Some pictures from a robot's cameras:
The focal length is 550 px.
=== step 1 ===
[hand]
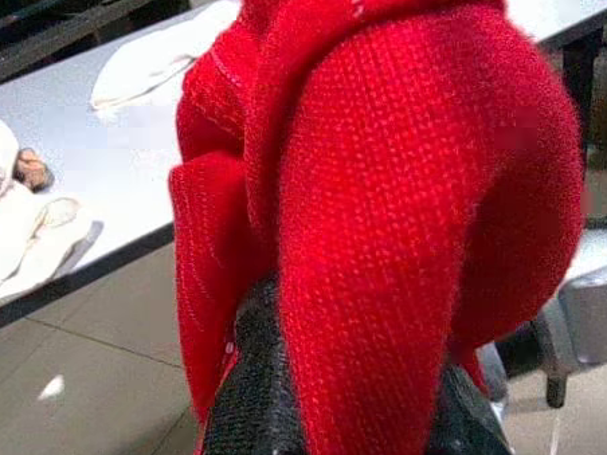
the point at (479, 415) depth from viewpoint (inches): 2.6
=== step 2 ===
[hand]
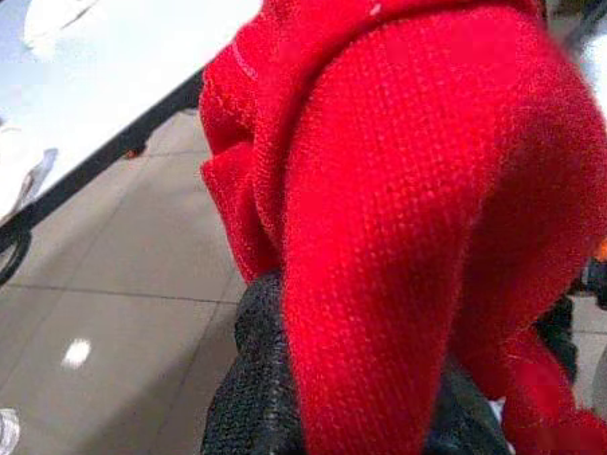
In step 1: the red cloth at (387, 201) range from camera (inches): 2.0
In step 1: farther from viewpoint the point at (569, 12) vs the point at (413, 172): point at (569, 12)
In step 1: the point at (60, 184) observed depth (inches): 19.9
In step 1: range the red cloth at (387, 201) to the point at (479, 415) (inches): 1.3
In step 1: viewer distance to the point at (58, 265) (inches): 14.9
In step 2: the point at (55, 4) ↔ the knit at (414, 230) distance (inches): 30.2
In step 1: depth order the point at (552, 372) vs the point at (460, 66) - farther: point at (552, 372)
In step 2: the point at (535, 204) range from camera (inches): 2.5
